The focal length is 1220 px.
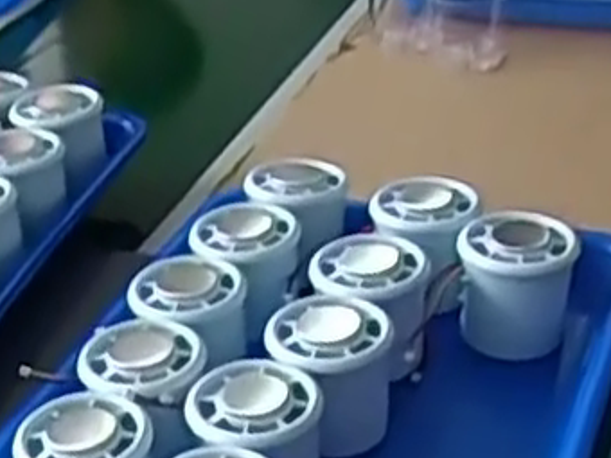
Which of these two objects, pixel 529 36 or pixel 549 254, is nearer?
pixel 549 254

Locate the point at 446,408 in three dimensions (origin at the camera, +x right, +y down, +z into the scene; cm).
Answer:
(7.1, 9.1, 62.3)

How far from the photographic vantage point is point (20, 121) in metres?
0.73

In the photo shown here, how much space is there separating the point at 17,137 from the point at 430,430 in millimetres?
292

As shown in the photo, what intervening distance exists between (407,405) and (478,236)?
0.302 ft

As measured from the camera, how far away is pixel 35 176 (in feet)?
2.21

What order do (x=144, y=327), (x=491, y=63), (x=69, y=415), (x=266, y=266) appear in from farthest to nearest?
1. (x=491, y=63)
2. (x=266, y=266)
3. (x=144, y=327)
4. (x=69, y=415)

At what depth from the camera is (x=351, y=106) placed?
994 mm

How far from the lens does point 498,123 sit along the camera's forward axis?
1030 millimetres

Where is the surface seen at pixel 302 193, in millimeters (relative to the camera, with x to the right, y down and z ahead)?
(-2, -19, 665)

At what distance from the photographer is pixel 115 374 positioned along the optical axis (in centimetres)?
52.8

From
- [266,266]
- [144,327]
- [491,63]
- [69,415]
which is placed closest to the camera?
[69,415]

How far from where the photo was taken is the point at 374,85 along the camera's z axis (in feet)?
3.24

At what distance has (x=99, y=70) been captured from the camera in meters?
2.20

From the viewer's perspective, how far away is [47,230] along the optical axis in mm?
685

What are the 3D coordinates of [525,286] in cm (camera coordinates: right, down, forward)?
(10.6, 2.8, 60.6)

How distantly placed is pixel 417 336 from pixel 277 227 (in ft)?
0.30

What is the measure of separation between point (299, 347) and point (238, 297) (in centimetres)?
6.4

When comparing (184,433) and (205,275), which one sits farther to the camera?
(205,275)

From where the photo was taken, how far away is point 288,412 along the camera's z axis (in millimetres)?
503

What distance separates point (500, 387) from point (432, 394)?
46 mm

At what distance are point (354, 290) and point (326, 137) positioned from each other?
44.8cm
